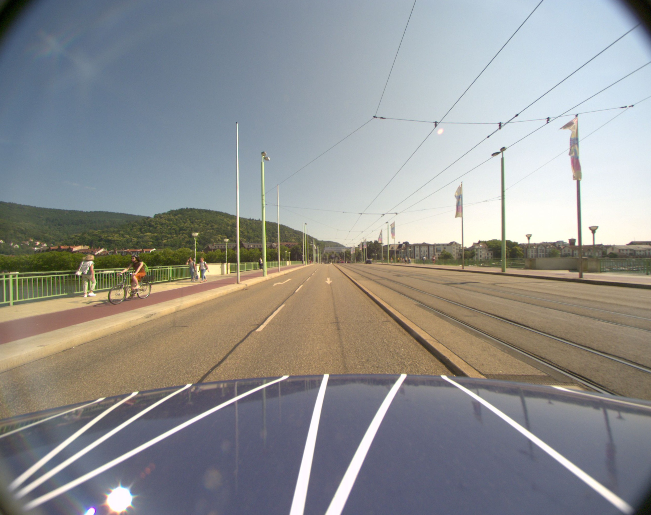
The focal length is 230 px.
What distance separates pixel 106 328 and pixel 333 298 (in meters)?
6.95

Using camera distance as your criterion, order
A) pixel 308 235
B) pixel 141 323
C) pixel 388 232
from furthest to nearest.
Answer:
pixel 308 235
pixel 388 232
pixel 141 323

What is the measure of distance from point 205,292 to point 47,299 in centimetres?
512

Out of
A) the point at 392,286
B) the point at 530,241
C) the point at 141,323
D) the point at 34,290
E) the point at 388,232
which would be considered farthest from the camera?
the point at 388,232

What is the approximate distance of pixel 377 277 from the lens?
17581 millimetres

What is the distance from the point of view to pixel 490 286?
41.2 feet

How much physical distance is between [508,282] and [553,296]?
5.81 metres

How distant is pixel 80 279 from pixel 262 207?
41.8ft

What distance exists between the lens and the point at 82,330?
17.3 feet

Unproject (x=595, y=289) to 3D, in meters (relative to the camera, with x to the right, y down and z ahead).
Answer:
(13.09, 1.44, 11.13)

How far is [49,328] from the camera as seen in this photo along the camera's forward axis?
5.51 metres

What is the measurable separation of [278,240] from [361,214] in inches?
411

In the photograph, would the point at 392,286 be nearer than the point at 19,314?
No

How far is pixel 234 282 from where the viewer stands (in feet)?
52.0

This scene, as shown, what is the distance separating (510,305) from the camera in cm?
719

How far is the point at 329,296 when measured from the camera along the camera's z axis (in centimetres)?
1016

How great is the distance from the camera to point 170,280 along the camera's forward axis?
14745 millimetres

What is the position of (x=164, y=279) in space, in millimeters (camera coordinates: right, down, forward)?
(-10073, 1193, 14165)

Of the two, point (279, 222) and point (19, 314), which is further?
point (279, 222)

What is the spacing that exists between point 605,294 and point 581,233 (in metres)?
6.34

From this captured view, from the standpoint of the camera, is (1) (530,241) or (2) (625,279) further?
(1) (530,241)

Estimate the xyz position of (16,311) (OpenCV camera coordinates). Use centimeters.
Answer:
(-967, 162, 713)

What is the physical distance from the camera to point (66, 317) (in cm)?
648
